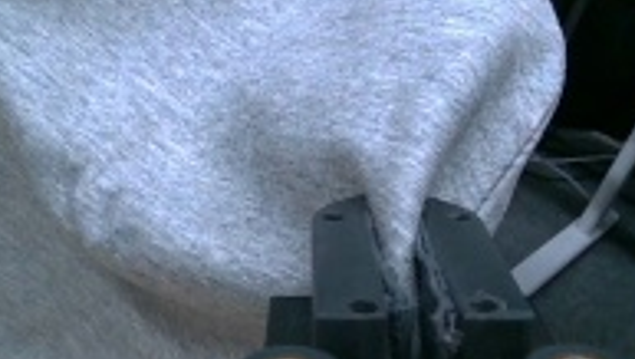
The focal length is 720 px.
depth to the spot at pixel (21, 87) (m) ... 0.18
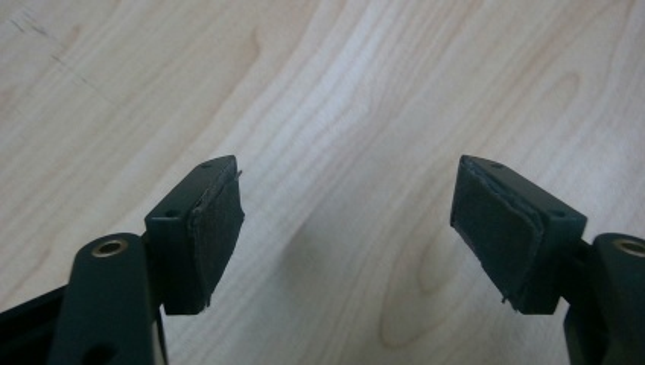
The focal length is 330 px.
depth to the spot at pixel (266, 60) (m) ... 0.16
